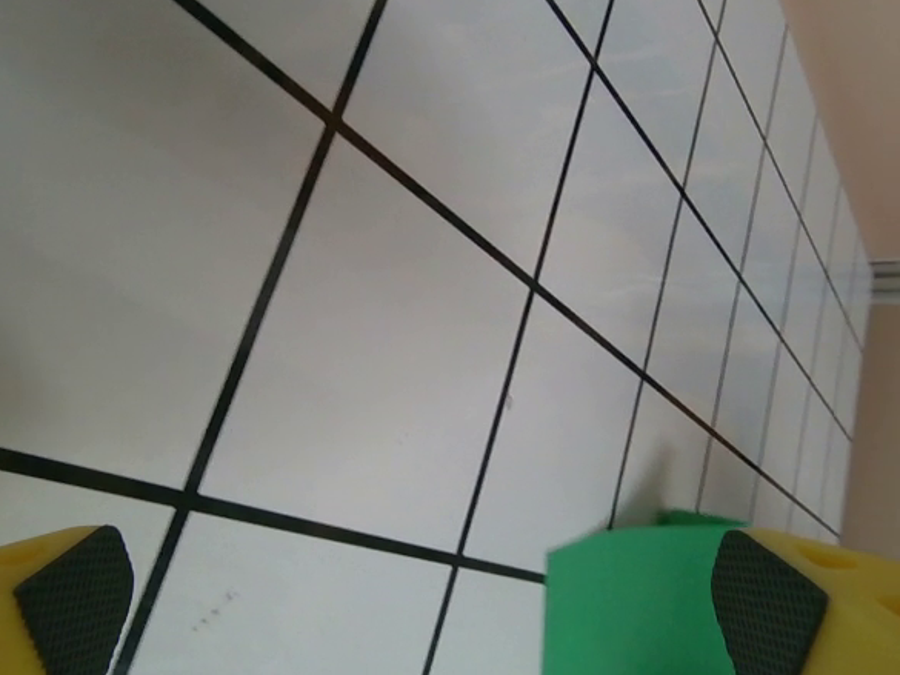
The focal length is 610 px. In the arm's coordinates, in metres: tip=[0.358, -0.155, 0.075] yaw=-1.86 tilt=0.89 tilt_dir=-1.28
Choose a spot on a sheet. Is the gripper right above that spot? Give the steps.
Sheet: at (631, 615)
Spot straight below the gripper: (215, 478)
Offset right in the image: about 0.183 m
Offset up in the image: about -0.092 m
Image right, in the arm's axes = (cos(yaw), sin(yaw)) = (cos(-1.86), sin(-1.86)) = (-0.285, -0.958)
Image up, in the arm's axes = (-sin(yaw), cos(yaw)) = (0.958, -0.285)
Move = offset right * image right + offset up * image up = 0.183 * (-0.285, -0.958) + (-0.092) * (0.958, -0.285) = (-0.140, -0.149) m
Goal = tip + move = (0.358, -0.155) + (-0.140, -0.149) = (0.218, -0.304) m
Distance to move = sqrt((-0.140)^2 + (-0.149)^2) = 0.204 m
Lined up (within 0.02 m)? 0.204 >= 0.02, so no
